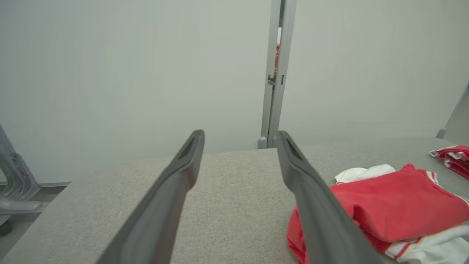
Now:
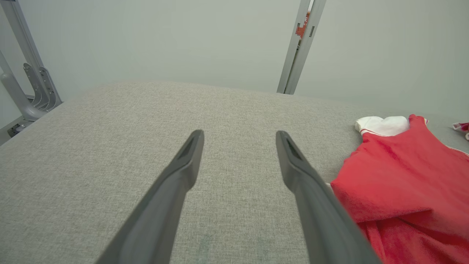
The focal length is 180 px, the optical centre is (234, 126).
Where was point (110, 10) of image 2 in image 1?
[83, 89]
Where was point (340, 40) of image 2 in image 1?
[309, 83]
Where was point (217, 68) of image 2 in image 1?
[199, 126]
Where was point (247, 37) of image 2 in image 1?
[223, 94]
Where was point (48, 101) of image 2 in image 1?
[23, 185]
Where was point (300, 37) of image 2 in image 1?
[273, 86]
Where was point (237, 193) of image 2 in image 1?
out of view
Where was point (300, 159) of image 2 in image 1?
on the gripper
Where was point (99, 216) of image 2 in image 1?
out of view
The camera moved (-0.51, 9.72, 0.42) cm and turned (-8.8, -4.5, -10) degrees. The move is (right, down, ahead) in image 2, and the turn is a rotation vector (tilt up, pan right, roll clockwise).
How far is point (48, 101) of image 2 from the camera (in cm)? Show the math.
Same point in image 1: (23, 185)
Lens distortion: too large to triangulate
Estimated depth ≈ 77.1 cm
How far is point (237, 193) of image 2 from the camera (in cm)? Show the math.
Same point in image 1: out of view, so can't triangulate
Estimated depth ≈ 19.5 cm
